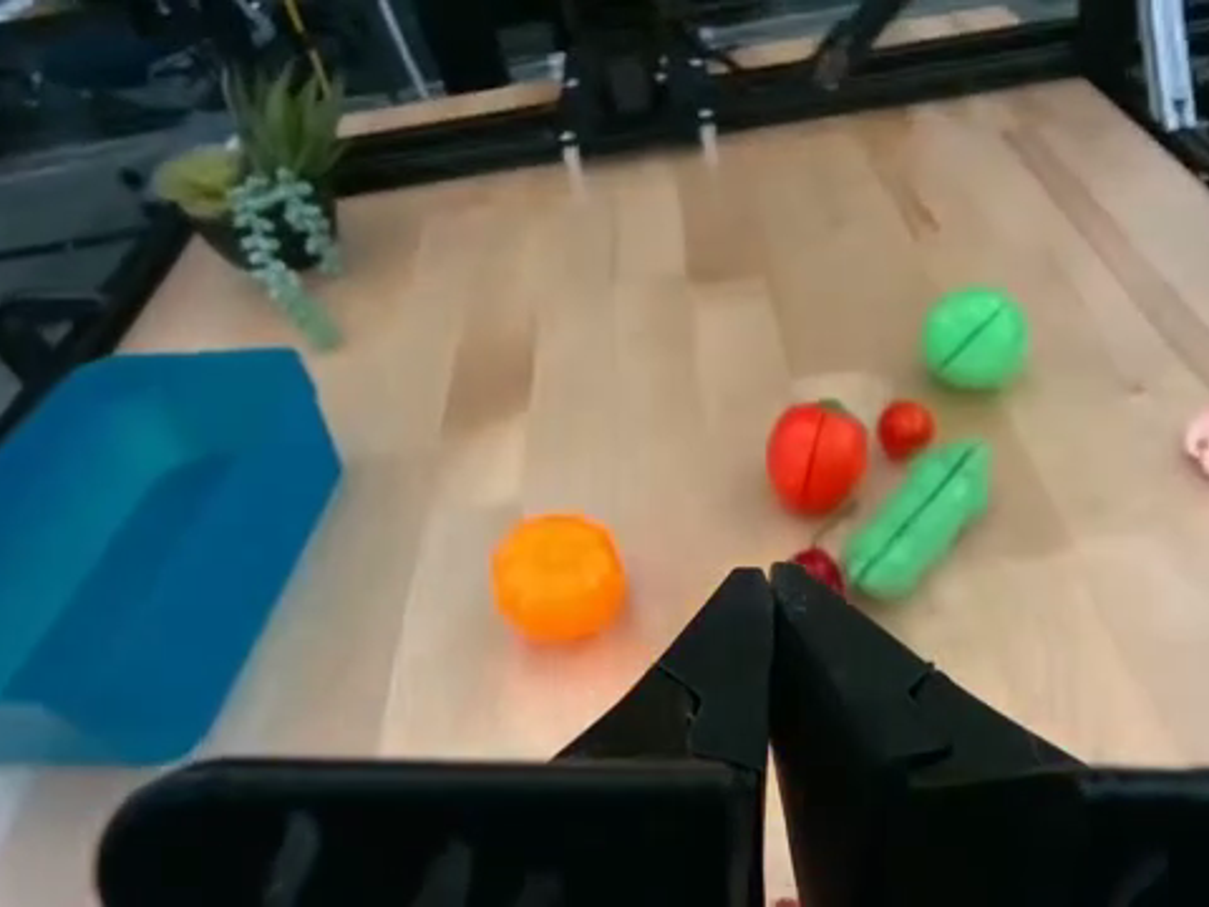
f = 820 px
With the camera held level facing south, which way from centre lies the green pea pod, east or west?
west
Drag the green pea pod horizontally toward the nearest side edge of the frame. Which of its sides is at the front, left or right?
right
